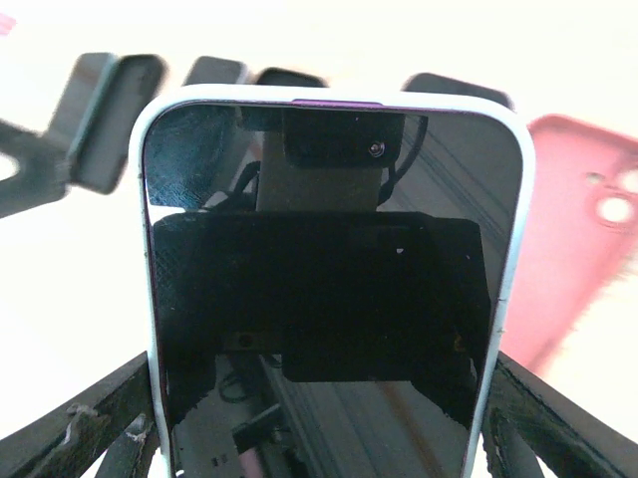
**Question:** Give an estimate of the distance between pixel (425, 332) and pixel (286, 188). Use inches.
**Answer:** 1.6 in

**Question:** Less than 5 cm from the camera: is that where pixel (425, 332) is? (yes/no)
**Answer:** no

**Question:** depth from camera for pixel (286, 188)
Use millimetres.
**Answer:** 73 mm

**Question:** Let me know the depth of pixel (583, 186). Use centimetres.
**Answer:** 20.9 cm

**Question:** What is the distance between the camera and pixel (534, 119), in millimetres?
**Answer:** 228 mm

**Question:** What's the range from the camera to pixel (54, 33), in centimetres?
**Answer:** 52.7 cm

